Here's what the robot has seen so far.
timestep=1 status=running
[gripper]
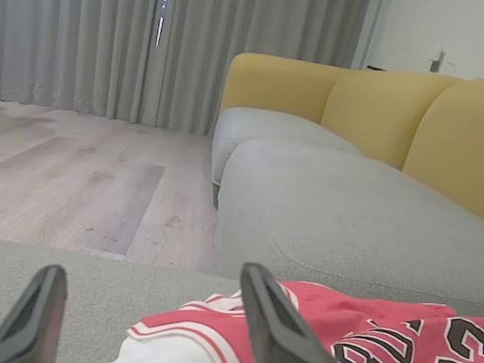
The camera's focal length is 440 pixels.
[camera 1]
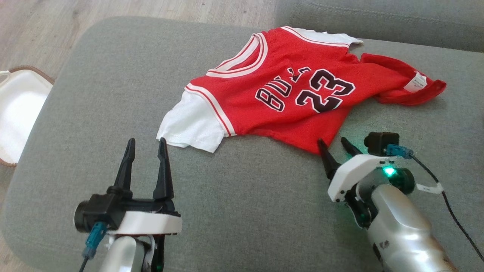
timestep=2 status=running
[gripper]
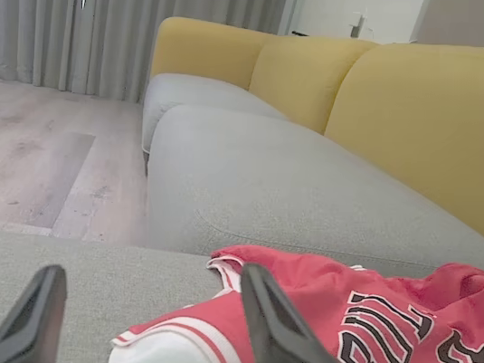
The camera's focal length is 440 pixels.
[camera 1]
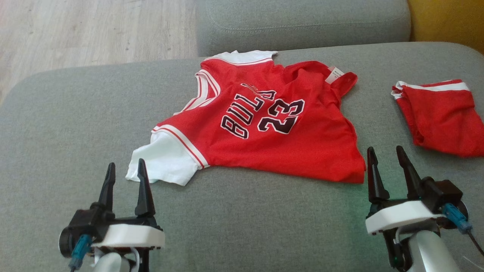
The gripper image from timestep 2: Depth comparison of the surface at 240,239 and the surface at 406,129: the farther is the surface at 406,129.
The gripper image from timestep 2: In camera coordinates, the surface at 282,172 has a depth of 0.87 metres.
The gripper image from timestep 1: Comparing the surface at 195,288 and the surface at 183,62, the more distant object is the surface at 183,62.
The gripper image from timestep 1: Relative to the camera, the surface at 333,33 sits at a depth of 3.66 metres.
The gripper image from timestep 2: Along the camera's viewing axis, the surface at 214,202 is 0.70 metres out.
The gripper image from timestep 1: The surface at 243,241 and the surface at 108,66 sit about 3.09 metres from each other.
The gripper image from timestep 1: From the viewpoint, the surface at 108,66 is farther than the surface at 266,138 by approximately 1.82 metres.
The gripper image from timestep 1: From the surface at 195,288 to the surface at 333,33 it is 3.52 metres.
